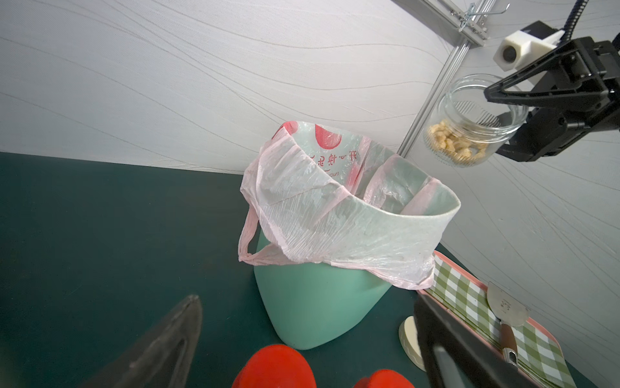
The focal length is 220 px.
* **foreground pick, the spot at pixel column 165, row 23 vs the spot at pixel column 308, row 71:** The spot at pixel column 165, row 23
* **point-to-point distance the spot at pixel column 87, row 271–the spot at pixel column 308, row 71:** 0.575 m
* **camera depth of the spot at pixel column 215, row 160:** 0.593 m
* **farther from viewpoint the spot at pixel column 231, row 84 vs the spot at pixel column 399, row 264:** The spot at pixel column 231, row 84
* **depth difference (the spot at pixel column 209, row 211 farther than the spot at pixel column 87, row 271):** 0.176 m
* **the spot at pixel column 209, row 211 to the spot at pixel column 215, row 160 dist:** 0.165 m
